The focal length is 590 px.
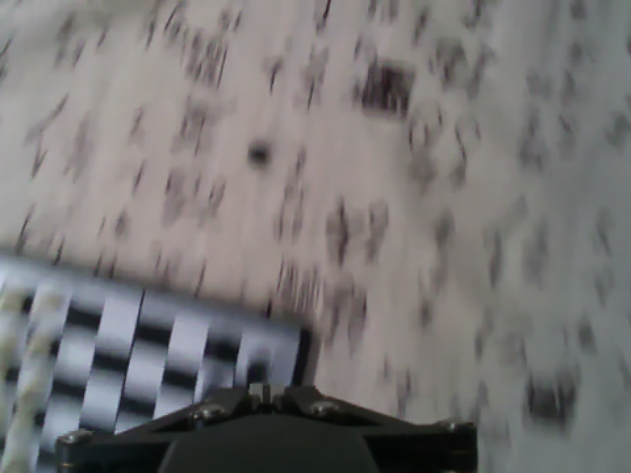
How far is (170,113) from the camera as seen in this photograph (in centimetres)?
38.4

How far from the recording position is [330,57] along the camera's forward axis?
38.4cm

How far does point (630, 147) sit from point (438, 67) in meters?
0.13

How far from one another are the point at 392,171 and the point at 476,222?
0.206 feet

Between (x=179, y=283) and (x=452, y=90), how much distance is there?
0.711 ft

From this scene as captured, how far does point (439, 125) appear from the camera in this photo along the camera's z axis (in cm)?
38.6

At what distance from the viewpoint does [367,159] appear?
1.267ft

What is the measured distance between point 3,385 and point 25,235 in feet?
0.32

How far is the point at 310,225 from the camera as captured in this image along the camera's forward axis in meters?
0.39

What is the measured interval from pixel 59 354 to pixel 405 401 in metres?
0.23

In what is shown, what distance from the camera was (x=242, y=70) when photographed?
38.4 centimetres

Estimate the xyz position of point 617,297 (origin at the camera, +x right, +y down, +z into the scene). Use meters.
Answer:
(0.190, 0.038, 0.390)

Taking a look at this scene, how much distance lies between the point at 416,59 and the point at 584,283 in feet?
0.58

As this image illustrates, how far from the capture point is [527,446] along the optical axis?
0.39 meters

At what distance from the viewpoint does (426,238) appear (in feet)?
1.27

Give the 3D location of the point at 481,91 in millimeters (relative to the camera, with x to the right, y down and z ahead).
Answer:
(105, -92, 386)

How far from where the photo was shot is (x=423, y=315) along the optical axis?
1.278 ft

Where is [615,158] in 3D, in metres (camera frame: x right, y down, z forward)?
(0.188, -0.049, 0.388)
